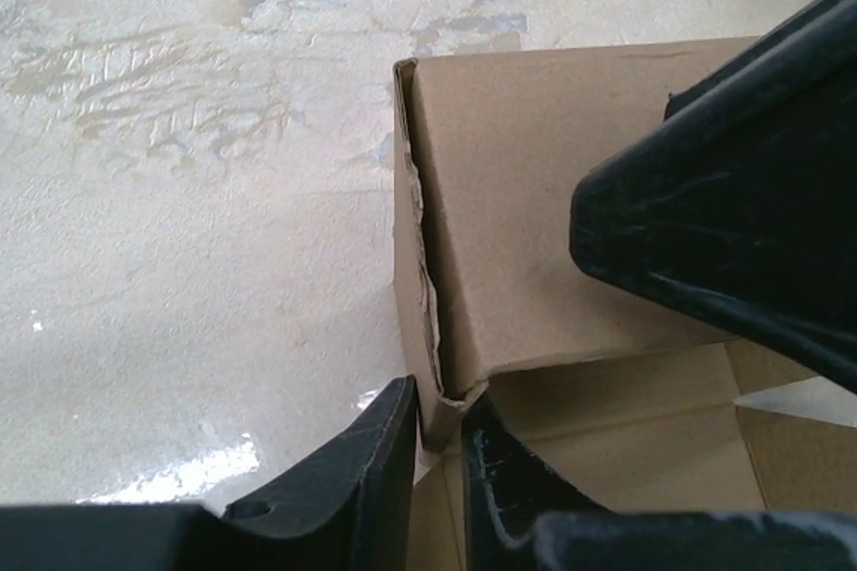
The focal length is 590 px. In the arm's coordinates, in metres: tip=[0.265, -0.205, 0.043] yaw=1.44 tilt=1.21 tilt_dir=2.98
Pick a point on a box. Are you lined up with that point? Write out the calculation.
Box: at (619, 388)
Spot straight below the gripper: (438, 396)
Offset right in the picture: about 0.059 m
Offset up in the picture: about 0.010 m
Picture right, in the arm's axes = (cos(yaw), sin(yaw)) = (cos(1.44), sin(1.44)) = (0.130, 0.991)
Picture up, in the arm's axes = (-sin(yaw), cos(yaw)) = (-0.991, 0.130)
Move = offset right * picture right + offset up * picture up = 0.059 * (0.130, 0.991) + 0.010 * (-0.991, 0.130) = (-0.002, 0.060) m
New position = tip + move = (0.265, -0.205) + (-0.002, 0.060) = (0.263, -0.145) m
Length of the move = sqrt((-0.002)^2 + 0.060^2) = 0.060 m
Lined up (within 0.02 m)? 0.060 >= 0.02, so no
